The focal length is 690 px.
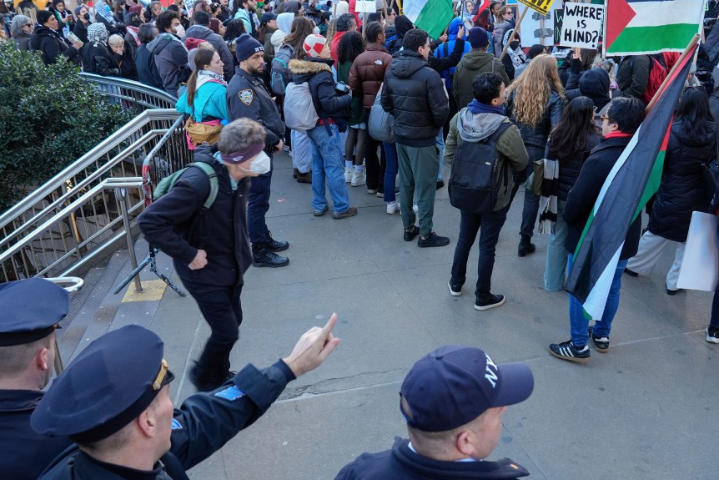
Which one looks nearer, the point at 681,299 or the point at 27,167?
the point at 681,299

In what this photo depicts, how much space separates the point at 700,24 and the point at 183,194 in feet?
10.7

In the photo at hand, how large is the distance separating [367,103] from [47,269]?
11.7ft

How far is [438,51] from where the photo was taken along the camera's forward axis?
31.0 feet

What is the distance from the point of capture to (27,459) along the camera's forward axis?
2152 mm

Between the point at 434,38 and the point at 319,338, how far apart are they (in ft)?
17.9

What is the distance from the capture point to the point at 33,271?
26.4ft

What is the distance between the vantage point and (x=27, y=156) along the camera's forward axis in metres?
8.29

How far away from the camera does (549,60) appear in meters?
5.74

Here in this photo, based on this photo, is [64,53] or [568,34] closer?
[568,34]

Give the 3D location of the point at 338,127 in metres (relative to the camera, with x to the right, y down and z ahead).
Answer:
(-0.22, -1.22, 7.47)

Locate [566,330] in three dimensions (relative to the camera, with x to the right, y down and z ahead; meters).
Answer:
(1.61, 0.71, 5.22)

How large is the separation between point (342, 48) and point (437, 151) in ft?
5.77

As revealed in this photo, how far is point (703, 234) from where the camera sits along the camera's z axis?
188 inches

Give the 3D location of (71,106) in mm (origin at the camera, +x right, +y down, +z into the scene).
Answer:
(-3419, -1589, 8491)

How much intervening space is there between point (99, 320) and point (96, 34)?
7.54 metres

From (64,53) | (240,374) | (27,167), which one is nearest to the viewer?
(240,374)

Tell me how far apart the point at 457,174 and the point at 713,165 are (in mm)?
2595

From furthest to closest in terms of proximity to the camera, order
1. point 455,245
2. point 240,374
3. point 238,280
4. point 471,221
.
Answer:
point 455,245 → point 471,221 → point 238,280 → point 240,374

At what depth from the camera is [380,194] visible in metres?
8.28

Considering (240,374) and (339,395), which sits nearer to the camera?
(240,374)

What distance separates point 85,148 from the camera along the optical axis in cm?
841

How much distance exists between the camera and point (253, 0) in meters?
14.2
